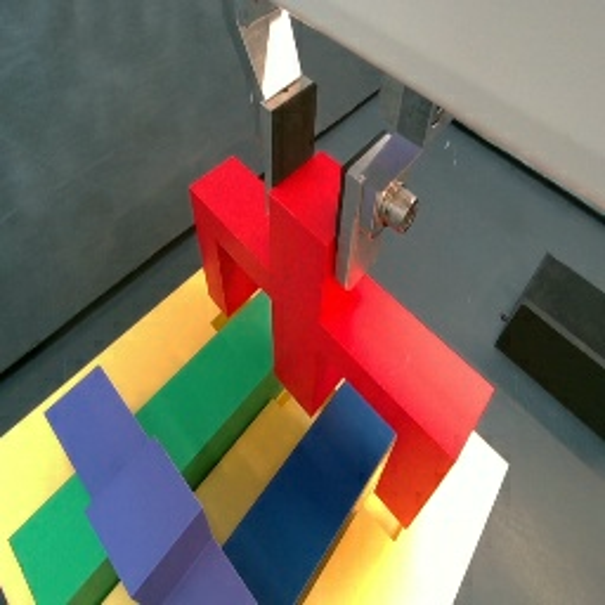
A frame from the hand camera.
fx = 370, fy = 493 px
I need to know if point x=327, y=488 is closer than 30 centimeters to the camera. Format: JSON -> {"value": true}
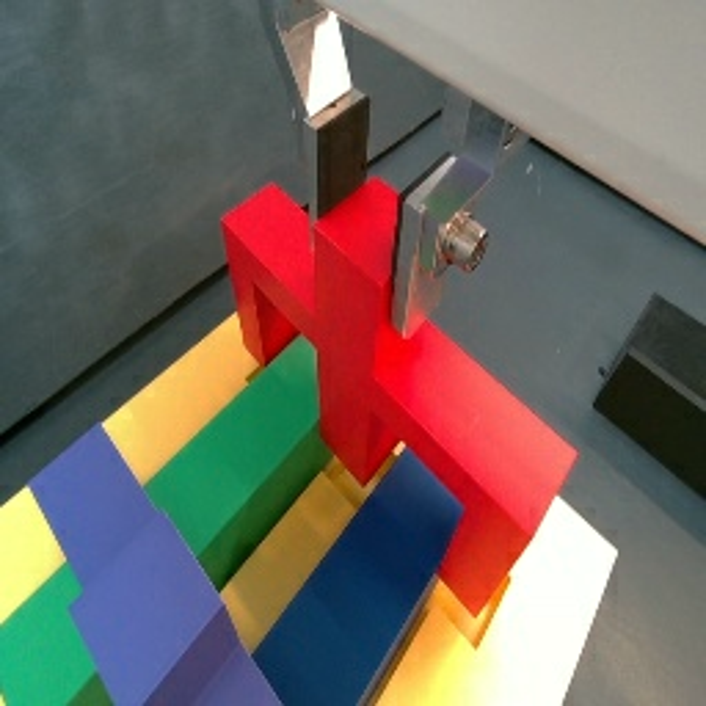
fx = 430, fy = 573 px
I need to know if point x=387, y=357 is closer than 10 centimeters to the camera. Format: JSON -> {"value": false}
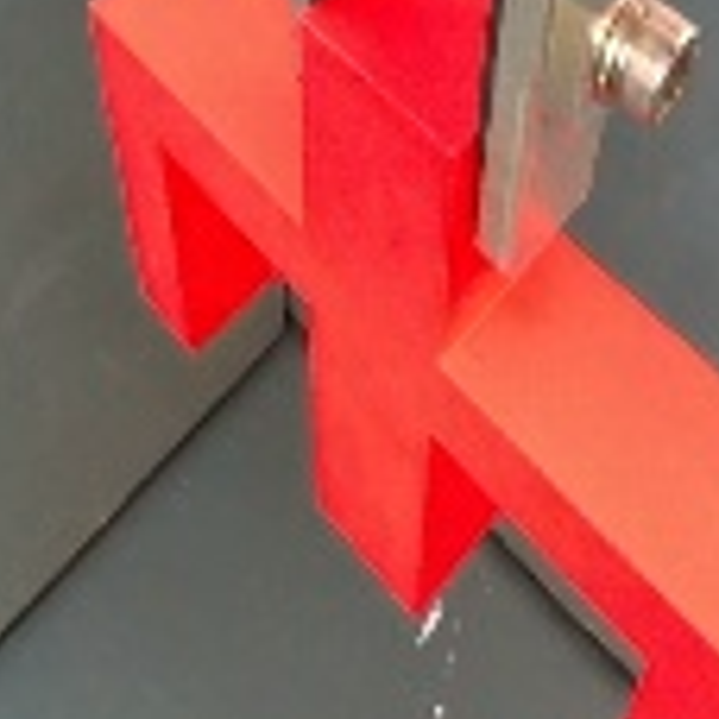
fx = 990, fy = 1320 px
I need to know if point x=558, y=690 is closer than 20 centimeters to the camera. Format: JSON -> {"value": false}
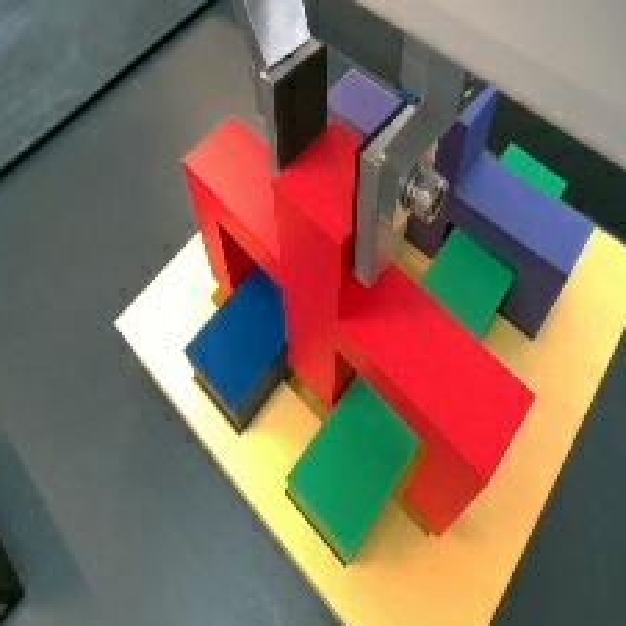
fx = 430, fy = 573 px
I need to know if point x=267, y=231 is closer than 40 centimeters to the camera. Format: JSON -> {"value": true}
